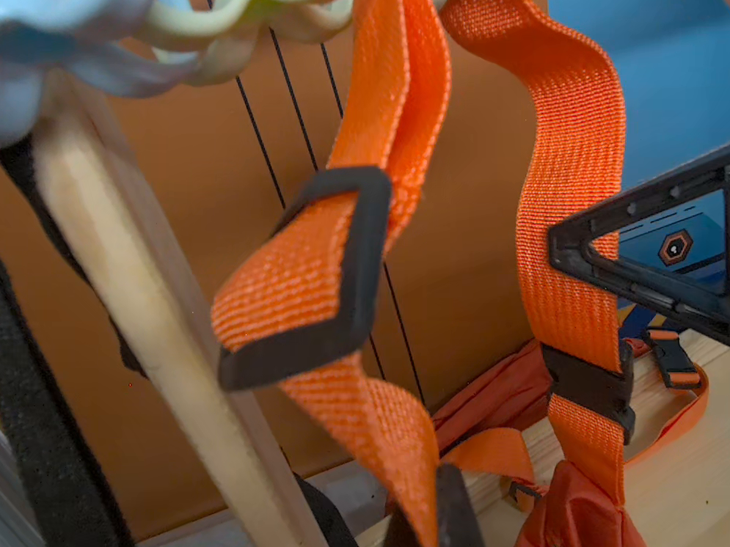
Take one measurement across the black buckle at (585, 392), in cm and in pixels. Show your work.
Real span ≈ 3.3 cm
Endpoints: (553, 394), (632, 391)
Span in the image = √((632 - 553)² + (394 - 391)²) = 79 px
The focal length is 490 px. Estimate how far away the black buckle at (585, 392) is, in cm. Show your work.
Distance = focal length · real span / span in the image = 490 · 3.3 / 79 = 20.5 cm
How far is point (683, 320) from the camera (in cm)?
16.3
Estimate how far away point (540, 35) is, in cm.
15.4
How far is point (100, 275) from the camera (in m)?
0.13
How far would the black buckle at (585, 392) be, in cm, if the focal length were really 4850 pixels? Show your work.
Distance = focal length · real span / span in the image = 4850 · 3.3 / 79 = 202.6 cm
